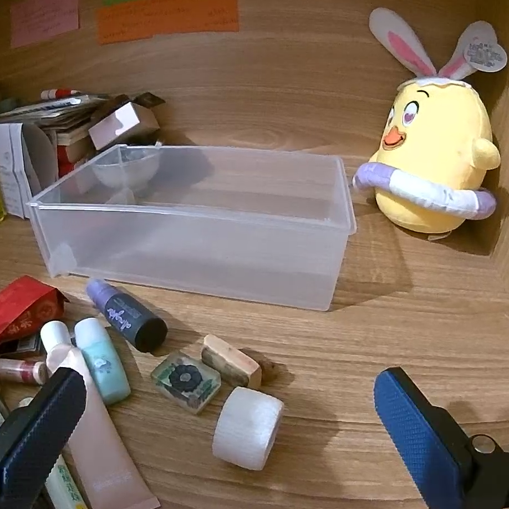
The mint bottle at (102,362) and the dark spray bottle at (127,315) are 3.6 centimetres apart.
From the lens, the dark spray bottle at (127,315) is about 22.0 centimetres away.
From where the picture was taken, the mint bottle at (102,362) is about 20.1 centimetres away.
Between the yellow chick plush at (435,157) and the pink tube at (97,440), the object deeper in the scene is the yellow chick plush.
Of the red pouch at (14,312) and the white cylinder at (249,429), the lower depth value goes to the white cylinder.
